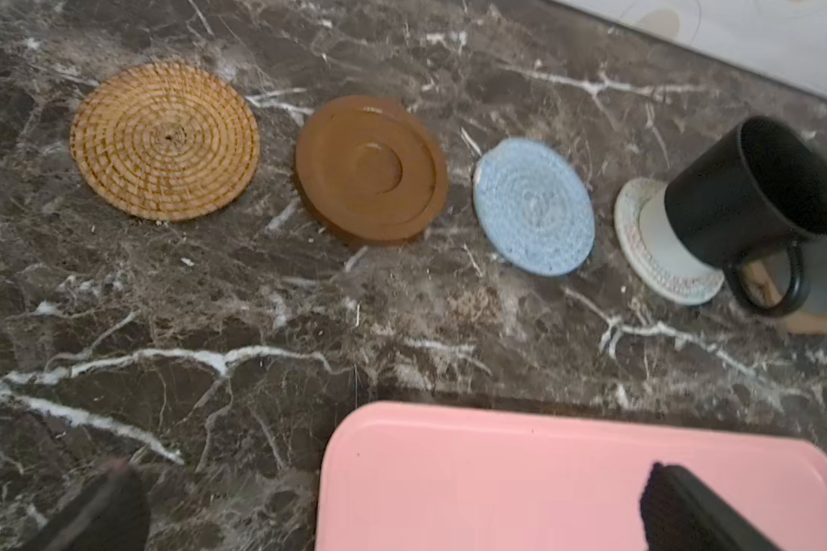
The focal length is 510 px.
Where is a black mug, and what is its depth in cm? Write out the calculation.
Position in the image: (756, 198)
Edges: (713, 266), (819, 156)
Apparent size = √((819 − 713)² + (266 − 156)²) = 153 px
Physical size ≈ 10.3 cm
Distance = focal length × physical size ÷ apparent size = 510 × 10.3 ÷ 153 = 34.3 cm
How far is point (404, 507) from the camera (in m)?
0.27
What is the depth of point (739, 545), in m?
0.07
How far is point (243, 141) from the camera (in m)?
0.33
